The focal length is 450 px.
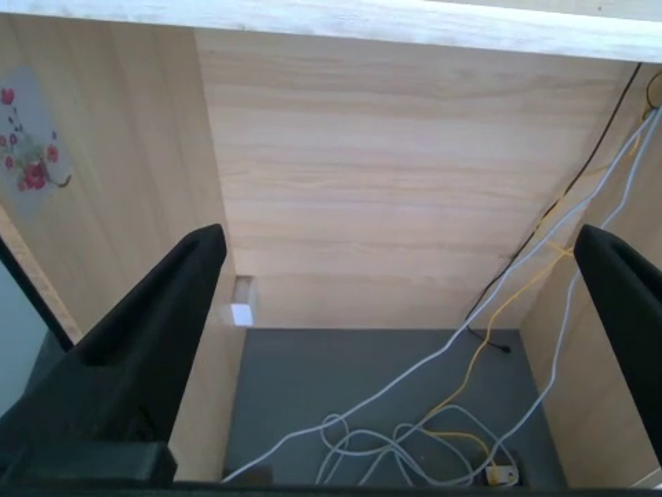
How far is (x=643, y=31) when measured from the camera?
0.203m

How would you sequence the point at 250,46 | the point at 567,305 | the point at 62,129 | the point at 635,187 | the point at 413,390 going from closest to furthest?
the point at 62,129 → the point at 250,46 → the point at 635,187 → the point at 567,305 → the point at 413,390

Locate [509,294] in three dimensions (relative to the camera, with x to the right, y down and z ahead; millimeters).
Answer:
(445, 118, 1103)

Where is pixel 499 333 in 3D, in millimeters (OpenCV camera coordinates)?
(454, 232, 1188)

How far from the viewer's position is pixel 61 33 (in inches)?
15.09

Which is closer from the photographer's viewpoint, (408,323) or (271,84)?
(271,84)

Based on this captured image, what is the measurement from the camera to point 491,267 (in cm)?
103.7

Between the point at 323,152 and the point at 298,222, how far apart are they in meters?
0.175

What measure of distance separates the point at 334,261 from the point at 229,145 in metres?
0.349

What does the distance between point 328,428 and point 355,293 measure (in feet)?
1.034

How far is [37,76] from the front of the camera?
1.186ft

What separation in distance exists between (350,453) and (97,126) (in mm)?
842

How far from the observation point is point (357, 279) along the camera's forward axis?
3.502 feet

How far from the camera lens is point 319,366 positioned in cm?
112.4

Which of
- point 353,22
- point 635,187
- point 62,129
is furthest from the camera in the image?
point 635,187

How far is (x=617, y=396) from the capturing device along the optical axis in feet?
2.674

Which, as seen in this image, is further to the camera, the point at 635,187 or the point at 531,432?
the point at 531,432

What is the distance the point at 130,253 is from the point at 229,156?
0.351 meters

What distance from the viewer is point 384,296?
43.74 inches

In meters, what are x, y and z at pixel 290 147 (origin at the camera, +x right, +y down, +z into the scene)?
(-0.070, -0.175, 0.814)

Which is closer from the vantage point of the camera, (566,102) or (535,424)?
(566,102)

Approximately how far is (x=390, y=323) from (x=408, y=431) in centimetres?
27.4

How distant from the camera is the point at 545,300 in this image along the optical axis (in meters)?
1.066
